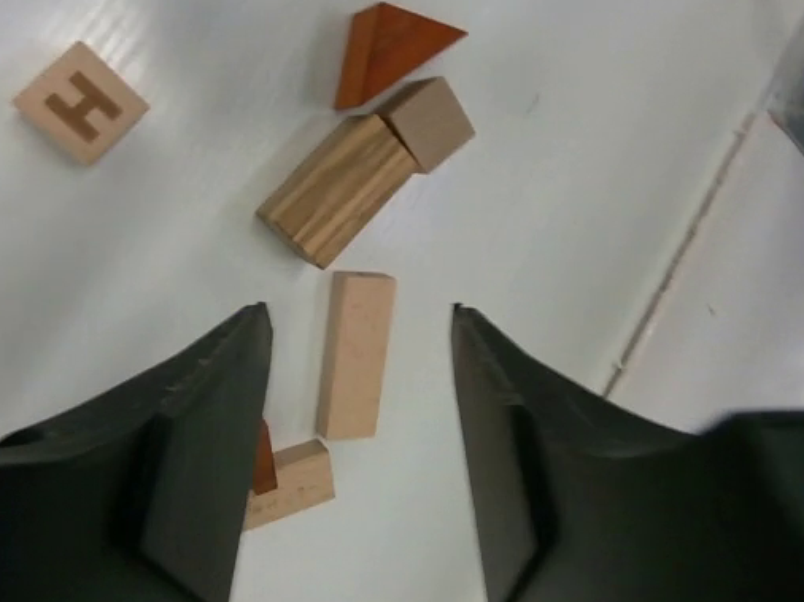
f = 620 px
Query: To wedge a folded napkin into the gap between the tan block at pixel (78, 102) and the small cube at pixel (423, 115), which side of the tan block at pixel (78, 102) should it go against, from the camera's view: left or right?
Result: Right.
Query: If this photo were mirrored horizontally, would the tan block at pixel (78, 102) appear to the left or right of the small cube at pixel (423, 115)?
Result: Right.
